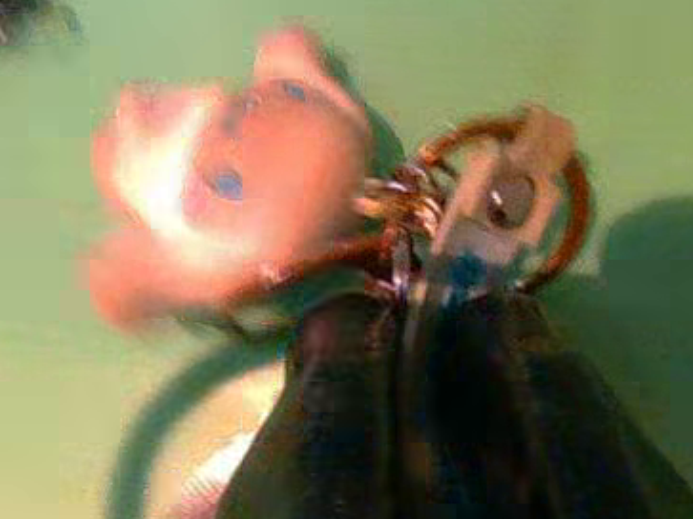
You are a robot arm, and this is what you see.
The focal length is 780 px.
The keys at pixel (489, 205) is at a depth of 100 millimeters.
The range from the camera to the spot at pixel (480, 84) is 115 millimeters.
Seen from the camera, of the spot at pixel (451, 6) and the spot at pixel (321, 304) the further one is the spot at pixel (451, 6).
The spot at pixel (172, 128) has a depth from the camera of 111 millimeters.
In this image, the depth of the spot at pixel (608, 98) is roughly 113 millimeters.
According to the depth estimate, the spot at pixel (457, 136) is 109 millimeters from the camera.
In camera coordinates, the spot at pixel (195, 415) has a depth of 110 millimeters.
